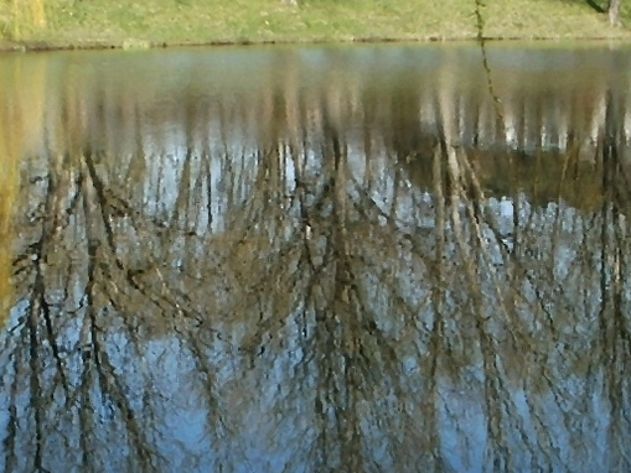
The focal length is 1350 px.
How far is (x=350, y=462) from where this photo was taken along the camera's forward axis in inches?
231

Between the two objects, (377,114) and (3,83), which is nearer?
(377,114)

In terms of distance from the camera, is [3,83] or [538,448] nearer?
[538,448]

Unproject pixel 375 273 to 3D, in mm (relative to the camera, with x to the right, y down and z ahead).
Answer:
(398, 244, 8991)

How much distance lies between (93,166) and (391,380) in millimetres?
7083

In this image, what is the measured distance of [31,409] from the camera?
6.61 m

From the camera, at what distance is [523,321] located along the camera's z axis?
7872 mm

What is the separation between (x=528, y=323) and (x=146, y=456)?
272 cm

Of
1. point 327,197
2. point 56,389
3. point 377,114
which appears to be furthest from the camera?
point 377,114

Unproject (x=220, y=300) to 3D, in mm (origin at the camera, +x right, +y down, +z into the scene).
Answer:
(-593, 398, 8439)

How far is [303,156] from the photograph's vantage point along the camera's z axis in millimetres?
13879

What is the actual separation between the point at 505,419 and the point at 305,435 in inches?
37.7

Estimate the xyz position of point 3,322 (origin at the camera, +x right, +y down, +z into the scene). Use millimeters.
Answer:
(-1839, 508, 8035)

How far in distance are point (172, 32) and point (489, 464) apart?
1040 inches

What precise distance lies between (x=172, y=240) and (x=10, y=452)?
4.26 meters

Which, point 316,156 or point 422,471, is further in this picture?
point 316,156

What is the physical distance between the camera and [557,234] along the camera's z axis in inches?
396

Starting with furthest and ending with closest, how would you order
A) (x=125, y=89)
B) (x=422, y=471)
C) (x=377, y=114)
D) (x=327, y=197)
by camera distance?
(x=125, y=89), (x=377, y=114), (x=327, y=197), (x=422, y=471)

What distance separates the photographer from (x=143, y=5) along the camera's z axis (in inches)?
1269

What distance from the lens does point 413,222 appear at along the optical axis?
10.6 metres

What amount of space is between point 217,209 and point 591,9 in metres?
26.9

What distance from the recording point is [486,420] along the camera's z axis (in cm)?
635

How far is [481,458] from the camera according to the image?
19.4 feet
